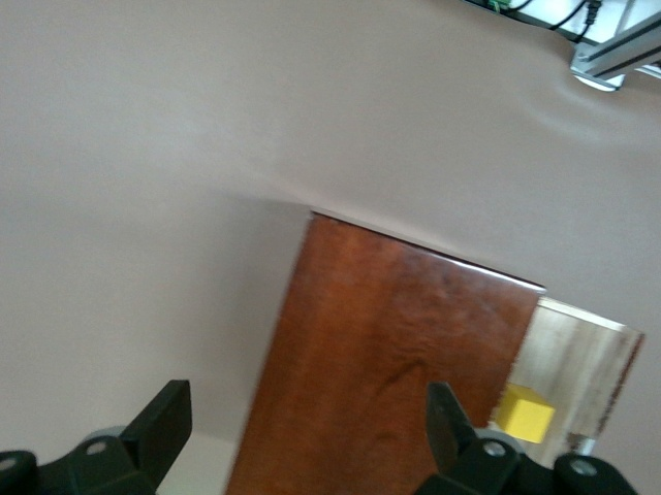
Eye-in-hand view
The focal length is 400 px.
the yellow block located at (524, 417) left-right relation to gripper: Right
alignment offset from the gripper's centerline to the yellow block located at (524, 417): Right: 24.1 centimetres; down: 16.6 centimetres
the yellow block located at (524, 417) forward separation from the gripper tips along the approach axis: 30.5 centimetres
